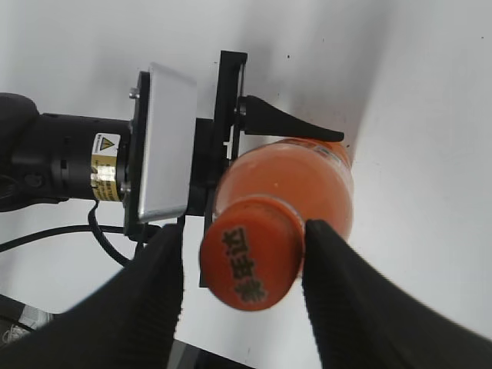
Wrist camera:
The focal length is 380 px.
Operator: Straight-line distance, gripper fingertips to the cap seen at (250, 261)? A rough figure will do. Spell it out.
Robot: Two centimetres
